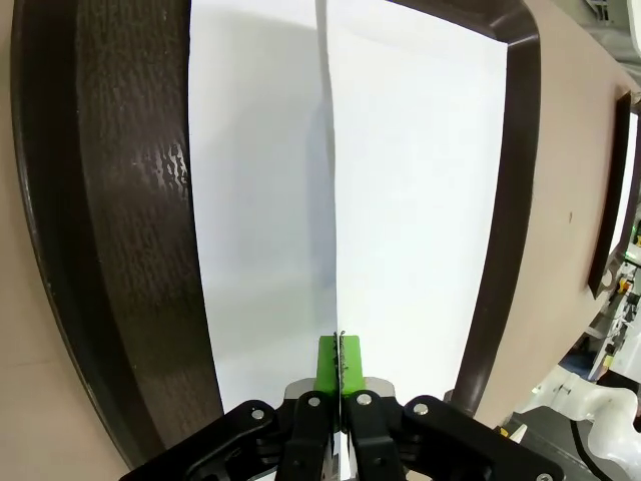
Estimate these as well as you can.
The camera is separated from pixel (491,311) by 28 centimeters.
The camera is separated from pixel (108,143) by 11 centimeters.
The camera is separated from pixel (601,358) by 196 centimeters.
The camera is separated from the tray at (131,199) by 12 centimeters.
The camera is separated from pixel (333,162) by 17 centimeters.
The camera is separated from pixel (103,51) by 10 centimeters.
